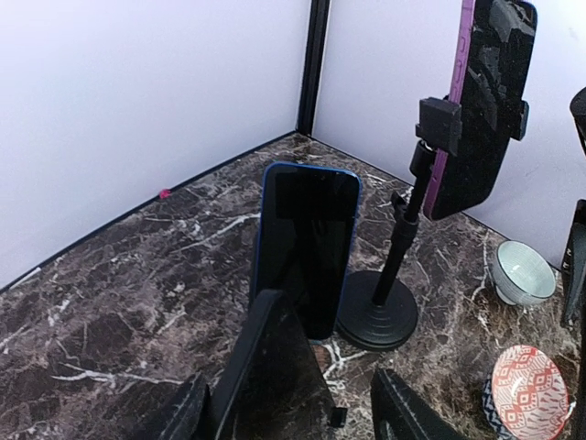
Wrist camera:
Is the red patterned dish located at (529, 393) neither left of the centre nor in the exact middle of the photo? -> Yes.
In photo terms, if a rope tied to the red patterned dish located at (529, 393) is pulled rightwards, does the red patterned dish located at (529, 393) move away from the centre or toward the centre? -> Away from the centre.
